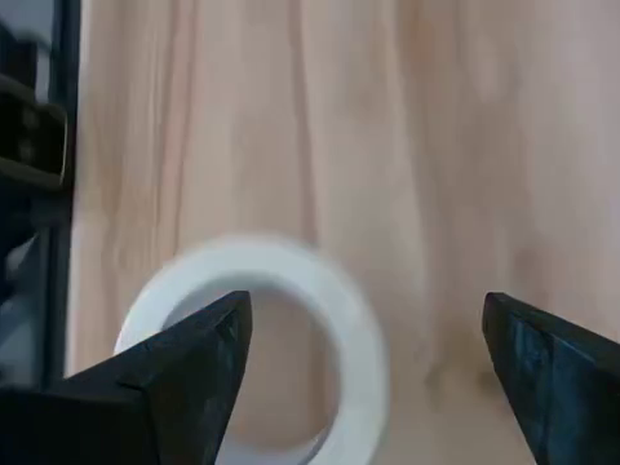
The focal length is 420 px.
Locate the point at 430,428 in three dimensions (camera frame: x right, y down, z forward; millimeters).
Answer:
(53, 86, 181)

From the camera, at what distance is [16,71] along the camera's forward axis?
232 mm

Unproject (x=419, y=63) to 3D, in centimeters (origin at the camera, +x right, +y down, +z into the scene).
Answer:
(5.7, -8.7, 21.4)

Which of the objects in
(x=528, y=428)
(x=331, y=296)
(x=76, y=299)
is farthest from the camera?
(x=76, y=299)

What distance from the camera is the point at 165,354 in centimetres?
7.0

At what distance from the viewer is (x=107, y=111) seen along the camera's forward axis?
9.93 inches

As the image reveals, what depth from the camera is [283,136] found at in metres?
0.223

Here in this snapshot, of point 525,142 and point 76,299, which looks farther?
point 76,299

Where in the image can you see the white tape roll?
[256, 337]

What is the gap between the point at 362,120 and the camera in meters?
0.215

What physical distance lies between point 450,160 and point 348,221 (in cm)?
5.8

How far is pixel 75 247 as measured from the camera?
0.238m

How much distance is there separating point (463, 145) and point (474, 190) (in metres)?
0.024

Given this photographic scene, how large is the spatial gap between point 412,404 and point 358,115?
0.143 metres

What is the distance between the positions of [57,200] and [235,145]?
105 millimetres

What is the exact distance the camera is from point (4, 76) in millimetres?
214

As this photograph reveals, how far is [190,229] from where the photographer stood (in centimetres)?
22.5

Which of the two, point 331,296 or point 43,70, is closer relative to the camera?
point 331,296
